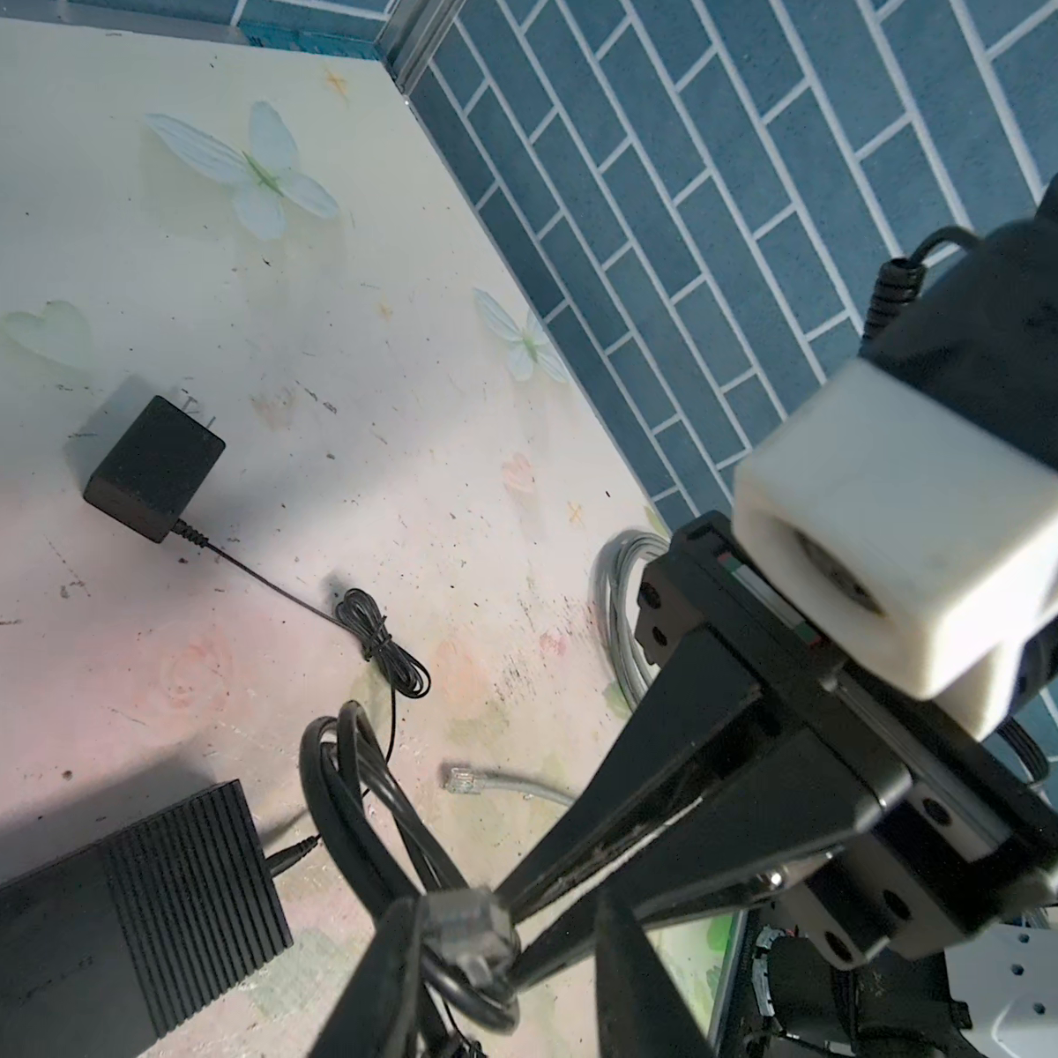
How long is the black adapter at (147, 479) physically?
5.3 centimetres.

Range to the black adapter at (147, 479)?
25.4 centimetres.

